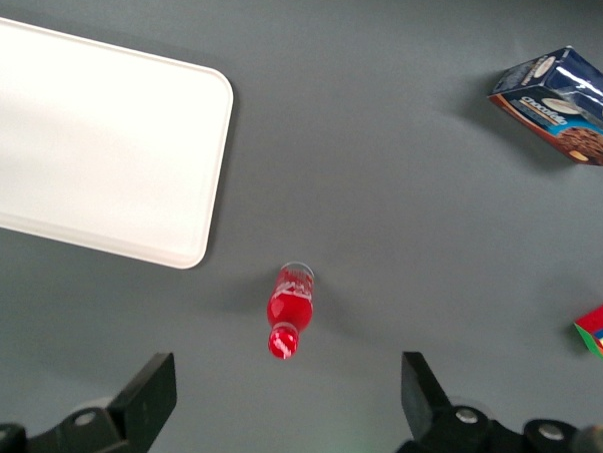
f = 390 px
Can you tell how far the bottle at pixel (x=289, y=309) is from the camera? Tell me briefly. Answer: 16.3 inches or so.
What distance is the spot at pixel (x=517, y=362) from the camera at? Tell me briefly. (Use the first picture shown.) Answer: 22.1 inches.
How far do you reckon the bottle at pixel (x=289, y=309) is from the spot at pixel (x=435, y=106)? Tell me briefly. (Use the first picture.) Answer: I get 12.4 inches.
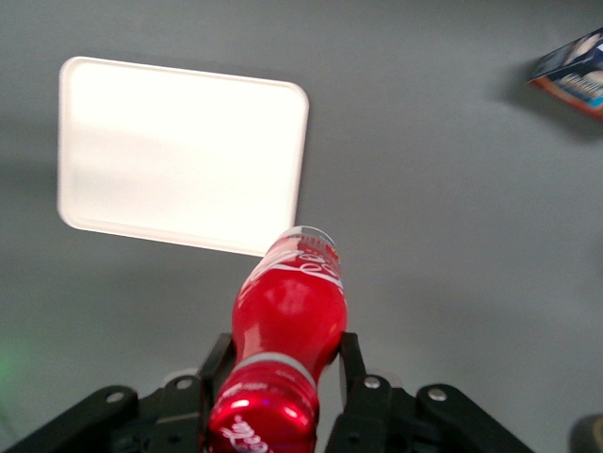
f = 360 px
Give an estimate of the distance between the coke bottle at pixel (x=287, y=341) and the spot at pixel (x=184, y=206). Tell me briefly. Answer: Estimated: 19.5 inches.
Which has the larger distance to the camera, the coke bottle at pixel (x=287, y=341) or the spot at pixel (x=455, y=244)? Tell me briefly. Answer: The farther one is the spot at pixel (x=455, y=244).
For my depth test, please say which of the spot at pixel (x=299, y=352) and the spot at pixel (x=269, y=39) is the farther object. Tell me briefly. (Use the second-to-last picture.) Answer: My answer is the spot at pixel (x=299, y=352).
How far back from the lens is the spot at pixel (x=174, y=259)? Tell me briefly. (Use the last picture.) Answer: It's 23.6 inches away.
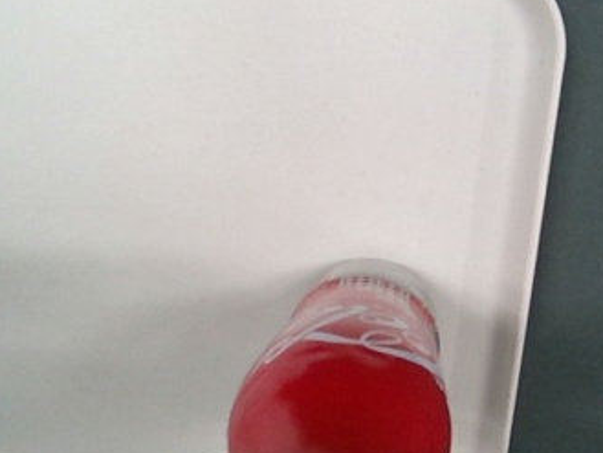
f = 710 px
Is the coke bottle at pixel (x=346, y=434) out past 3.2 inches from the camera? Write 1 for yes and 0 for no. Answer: 1
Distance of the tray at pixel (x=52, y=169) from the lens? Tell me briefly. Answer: Close to 11.2 inches.
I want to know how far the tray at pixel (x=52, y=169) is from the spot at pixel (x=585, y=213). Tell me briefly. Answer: The distance is about 8.1 inches.
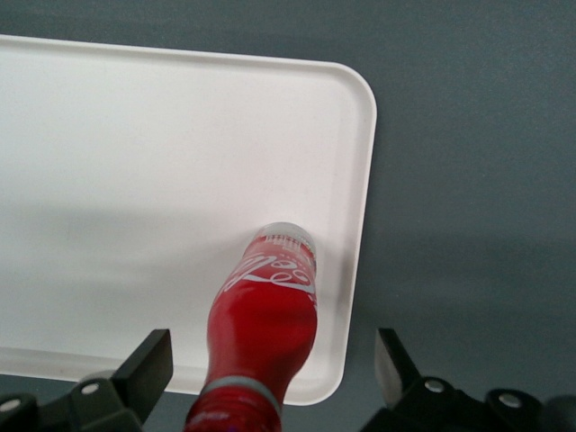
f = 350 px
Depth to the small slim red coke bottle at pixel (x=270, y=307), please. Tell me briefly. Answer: Maybe 5.8 inches.
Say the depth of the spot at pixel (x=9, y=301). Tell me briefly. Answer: The depth is 11.3 inches.
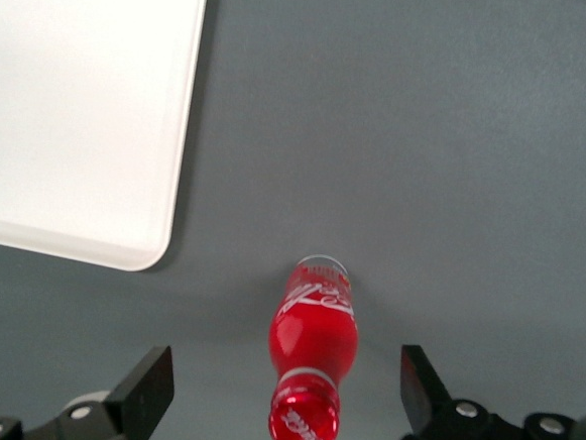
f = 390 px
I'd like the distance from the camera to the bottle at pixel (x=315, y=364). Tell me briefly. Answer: Around 7.0 inches.
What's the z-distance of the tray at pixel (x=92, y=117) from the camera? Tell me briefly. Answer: Around 12.9 inches.
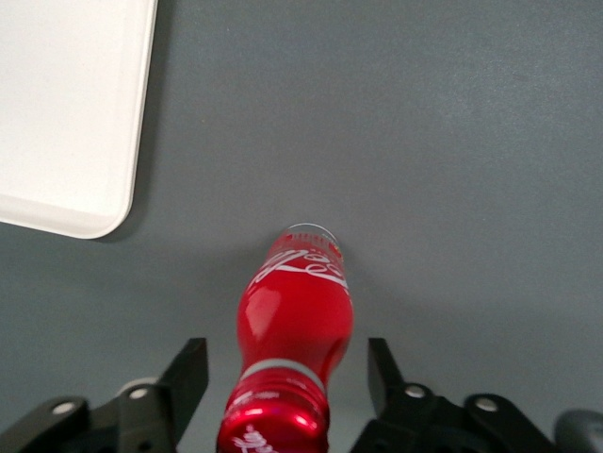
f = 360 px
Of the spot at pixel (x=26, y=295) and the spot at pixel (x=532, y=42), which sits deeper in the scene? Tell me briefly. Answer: The spot at pixel (x=26, y=295) is more distant.
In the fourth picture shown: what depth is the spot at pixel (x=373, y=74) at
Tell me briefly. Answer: That's 9.7 inches.
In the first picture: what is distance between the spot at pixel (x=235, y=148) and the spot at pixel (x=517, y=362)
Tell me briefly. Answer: I get 20.1 inches.
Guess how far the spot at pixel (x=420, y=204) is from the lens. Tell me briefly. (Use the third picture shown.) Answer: Somewhere near 10.5 inches.
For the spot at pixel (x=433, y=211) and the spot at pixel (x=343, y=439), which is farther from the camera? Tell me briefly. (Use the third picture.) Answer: It would be the spot at pixel (x=433, y=211).
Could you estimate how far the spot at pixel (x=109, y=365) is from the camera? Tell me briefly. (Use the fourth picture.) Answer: 11.6 inches or so.
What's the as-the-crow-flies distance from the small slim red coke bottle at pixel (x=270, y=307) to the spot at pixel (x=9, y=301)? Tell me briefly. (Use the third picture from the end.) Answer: Roughly 10.6 inches.
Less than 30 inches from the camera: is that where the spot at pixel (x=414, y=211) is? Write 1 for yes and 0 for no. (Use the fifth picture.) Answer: 1
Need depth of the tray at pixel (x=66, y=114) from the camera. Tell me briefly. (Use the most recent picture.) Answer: 9.9 inches, roughly.
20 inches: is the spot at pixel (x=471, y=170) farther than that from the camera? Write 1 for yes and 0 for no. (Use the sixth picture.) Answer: 0
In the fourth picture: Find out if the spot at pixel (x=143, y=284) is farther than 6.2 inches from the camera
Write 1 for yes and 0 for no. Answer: 1
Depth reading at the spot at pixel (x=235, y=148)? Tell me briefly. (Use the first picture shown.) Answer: It's roughly 20.2 inches from the lens.
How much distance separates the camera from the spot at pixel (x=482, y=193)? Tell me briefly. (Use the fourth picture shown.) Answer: About 10.3 inches from the camera.
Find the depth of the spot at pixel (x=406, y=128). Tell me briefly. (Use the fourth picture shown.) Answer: The spot at pixel (x=406, y=128) sits about 10.0 inches away.
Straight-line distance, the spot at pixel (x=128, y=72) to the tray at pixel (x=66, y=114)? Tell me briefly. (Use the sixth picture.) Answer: Approximately 2.1 inches.
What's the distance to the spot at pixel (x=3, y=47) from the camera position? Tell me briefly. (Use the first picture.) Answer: Roughly 19.4 inches.
